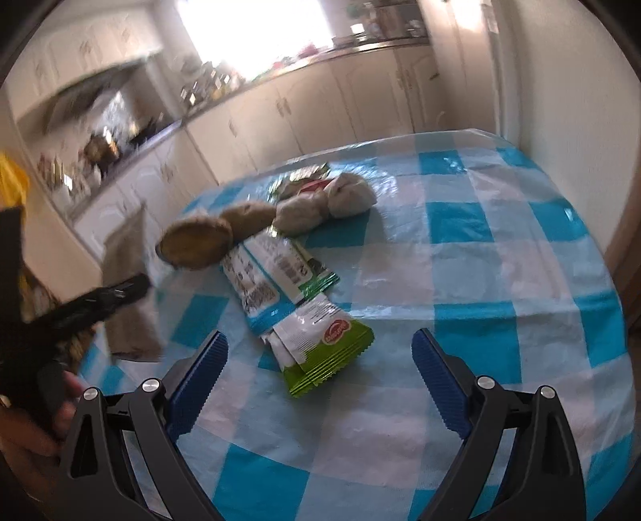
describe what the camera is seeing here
A gripper with blue pads is over a table with a checked cover holding a few packets and some lumpy brown and pale items, with kitchen cabinets behind.
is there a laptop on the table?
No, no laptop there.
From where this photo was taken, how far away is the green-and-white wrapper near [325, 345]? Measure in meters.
~0.138 metres
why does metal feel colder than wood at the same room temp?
Metal conducts heat away from your skin faster than wood does.
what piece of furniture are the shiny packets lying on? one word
Table
